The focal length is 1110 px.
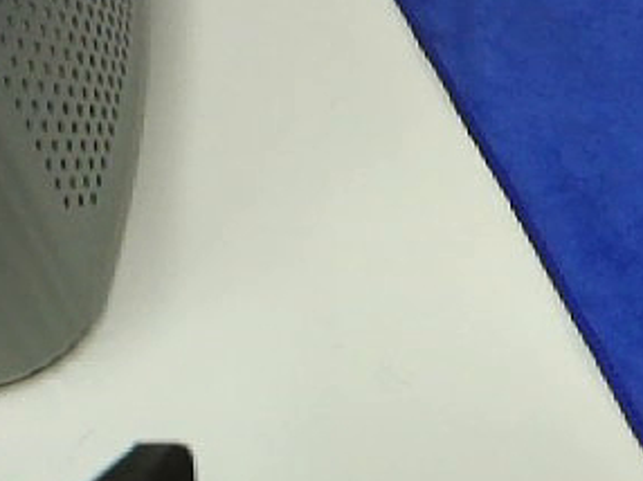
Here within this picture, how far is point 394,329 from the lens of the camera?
447mm

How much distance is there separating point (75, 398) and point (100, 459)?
32mm

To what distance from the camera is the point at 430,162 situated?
50.4 cm

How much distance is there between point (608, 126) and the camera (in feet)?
1.632

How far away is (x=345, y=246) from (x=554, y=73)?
13.9 centimetres

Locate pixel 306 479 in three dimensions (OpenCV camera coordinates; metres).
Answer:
(-0.005, 0.088, 0.412)

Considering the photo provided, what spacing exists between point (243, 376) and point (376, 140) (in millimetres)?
137

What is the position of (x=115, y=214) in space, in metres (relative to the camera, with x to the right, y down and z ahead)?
(-0.089, -0.011, 0.502)

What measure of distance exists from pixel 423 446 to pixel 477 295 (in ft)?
0.235

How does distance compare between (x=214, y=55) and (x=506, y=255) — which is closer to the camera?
(x=506, y=255)

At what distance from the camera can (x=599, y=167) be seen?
1.582ft

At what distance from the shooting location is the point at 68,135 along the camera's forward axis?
45.0 cm

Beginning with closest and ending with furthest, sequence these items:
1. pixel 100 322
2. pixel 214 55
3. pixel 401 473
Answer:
1. pixel 401 473
2. pixel 100 322
3. pixel 214 55

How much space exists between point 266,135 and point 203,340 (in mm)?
118

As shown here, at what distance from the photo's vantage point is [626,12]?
21.51 inches

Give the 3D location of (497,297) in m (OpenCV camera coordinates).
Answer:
(0.072, 0.024, 0.448)

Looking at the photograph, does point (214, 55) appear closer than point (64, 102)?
No

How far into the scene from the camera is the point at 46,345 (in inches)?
17.81

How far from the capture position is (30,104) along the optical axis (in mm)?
413

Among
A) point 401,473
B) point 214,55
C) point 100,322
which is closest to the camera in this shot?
point 401,473

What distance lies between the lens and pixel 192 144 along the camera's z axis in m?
0.540

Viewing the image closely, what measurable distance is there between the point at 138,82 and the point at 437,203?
16.7cm

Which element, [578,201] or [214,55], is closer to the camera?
[578,201]
